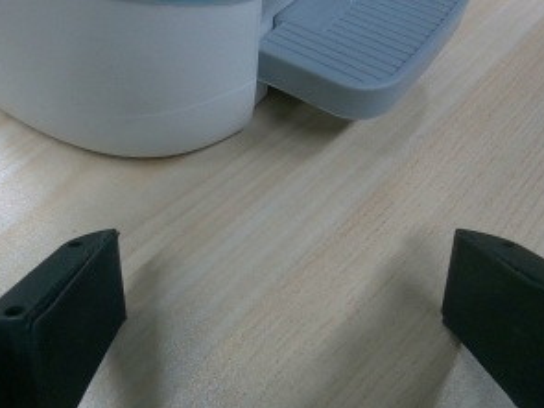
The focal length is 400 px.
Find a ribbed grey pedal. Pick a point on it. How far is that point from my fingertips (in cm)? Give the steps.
Where the fingertips would meet: at (285, 248), depth ≈ 11.4 cm
Ribbed grey pedal: at (347, 50), depth ≈ 11.1 cm
Forward = object depth - fingertip depth = 11.1 - 11.4 = -0.3 cm
Right of the fingertips ≈ 1.7 cm
Down from the fingertips ≈ -5.5 cm
Total distance = √(forward² + right² + down²) = √((-0.3)² + 1.7² + (-5.5)²) = 5.8 cm
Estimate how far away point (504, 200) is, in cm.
12.3
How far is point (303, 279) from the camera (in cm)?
11.1
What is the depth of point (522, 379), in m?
0.069
